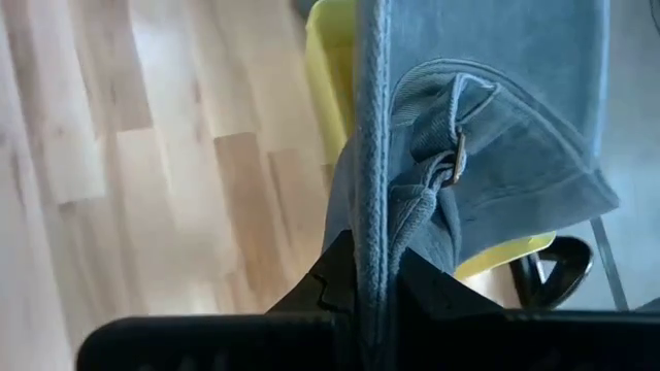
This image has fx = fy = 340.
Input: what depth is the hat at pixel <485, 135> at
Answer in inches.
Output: 6 in from the camera.
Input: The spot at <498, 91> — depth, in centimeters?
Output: Somewhere near 14 cm.
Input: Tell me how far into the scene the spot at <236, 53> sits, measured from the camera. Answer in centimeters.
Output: Estimated at 32 cm.
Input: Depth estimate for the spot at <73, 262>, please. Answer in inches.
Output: It's roughly 10 in from the lens.
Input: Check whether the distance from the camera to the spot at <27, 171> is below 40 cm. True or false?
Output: true
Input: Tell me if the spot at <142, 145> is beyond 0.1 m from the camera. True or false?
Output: true
